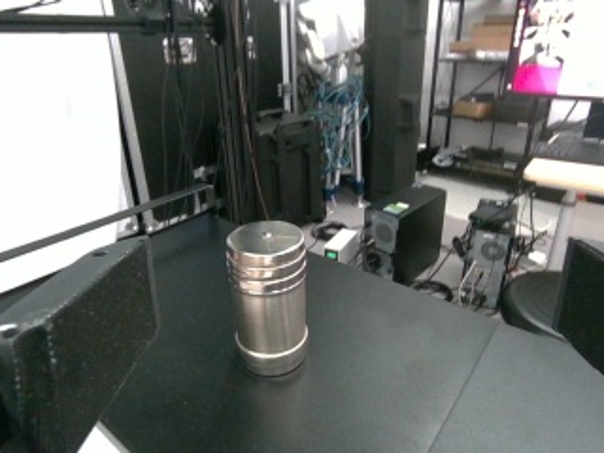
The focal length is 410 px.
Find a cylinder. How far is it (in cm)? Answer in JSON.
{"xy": [270, 295], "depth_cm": 20.7}
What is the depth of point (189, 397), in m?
0.22
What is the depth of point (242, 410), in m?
0.21
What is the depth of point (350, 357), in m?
0.24
